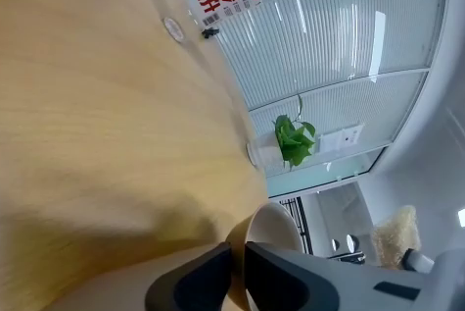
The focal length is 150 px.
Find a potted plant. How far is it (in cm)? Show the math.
Pixel: (293, 141)
Edge pixels: (275, 129), (304, 159)
Span in pixels = √((304 - 275)² + (159 - 129)²) = 42 px
Actual span ≈ 11.7 cm
Distance = focal length × actual span / span in pixels = 150 × 11.7 / 42 = 41.8 cm
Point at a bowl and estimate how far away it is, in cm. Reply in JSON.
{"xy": [272, 225], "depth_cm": 15.3}
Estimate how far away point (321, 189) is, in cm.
241.0
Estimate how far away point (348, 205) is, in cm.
300.1
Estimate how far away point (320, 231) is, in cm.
327.6
